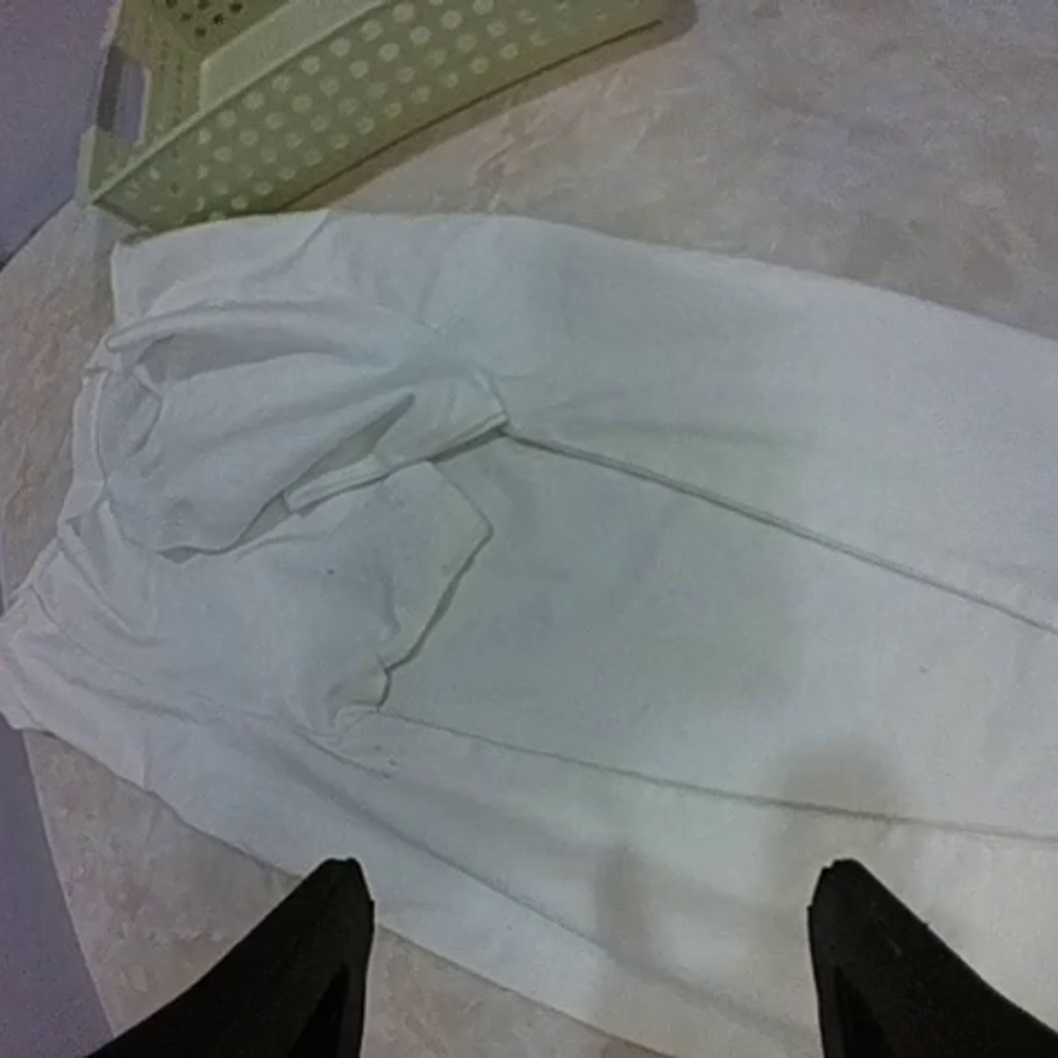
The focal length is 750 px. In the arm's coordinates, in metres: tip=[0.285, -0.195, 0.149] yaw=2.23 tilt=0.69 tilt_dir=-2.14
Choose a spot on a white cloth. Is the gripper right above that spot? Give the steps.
White cloth: pixel (585, 583)
Where the gripper would land: (709, 772)
Error right in the picture ≈ -0.041 m
Error up in the picture ≈ 0.063 m
Picture right, in the arm's axes = (cos(yaw), sin(yaw)) = (cos(2.23), sin(2.23)) = (-0.612, 0.790)
Picture up, in the arm's axes = (-sin(yaw), cos(yaw)) = (-0.790, -0.612)
Move = error right × picture right + error up × picture up = -0.041 × (-0.612, 0.790) + 0.063 × (-0.790, -0.612) = (-0.025, -0.071) m
Goal = tip + move = (0.285, -0.195) + (-0.025, -0.071) = (0.260, -0.266) m
Distance to move = √((-0.025)² + (-0.071)²) = 0.075 m
Lined up (within 0.02 m)? 0.075 ≥ 0.02, so no
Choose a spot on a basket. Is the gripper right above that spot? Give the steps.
Basket: pixel (236, 104)
Where the gripper would land: (709, 772)
Error right in the picture ≈ -0.174 m
Error up in the picture ≈ 0.256 m
Picture right, in the arm's axes = (cos(yaw), sin(yaw)) = (cos(2.23), sin(2.23)) = (-0.612, 0.790)
Picture up, in the arm's axes = (-sin(yaw), cos(yaw)) = (-0.790, -0.612)
Move = error right × picture right + error up × picture up = -0.174 × (-0.612, 0.790) + 0.256 × (-0.790, -0.612) = (-0.096, -0.294) m
Goal = tip + move = (0.285, -0.195) + (-0.096, -0.294) = (0.189, -0.489) m
Distance to move = √((-0.096)² + (-0.294)²) = 0.309 m
Lined up (within 0.02 m)? 0.309 ≥ 0.02, so no
